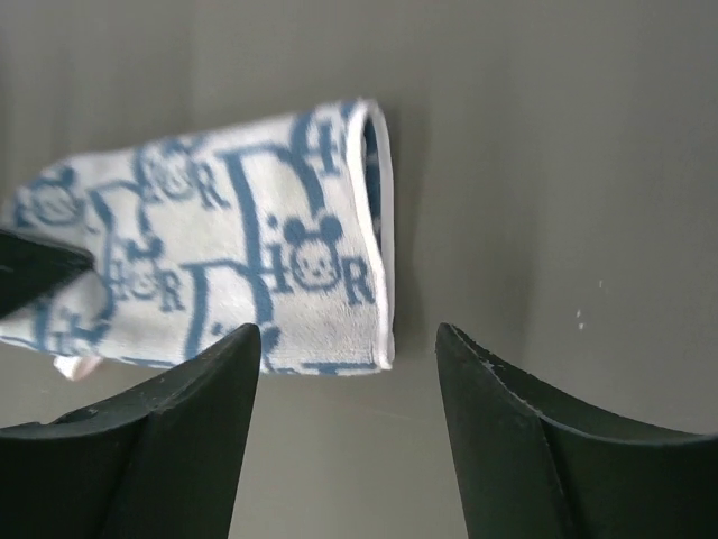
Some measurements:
Straight-line range from the fingertips to the towel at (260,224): 9.6 cm.
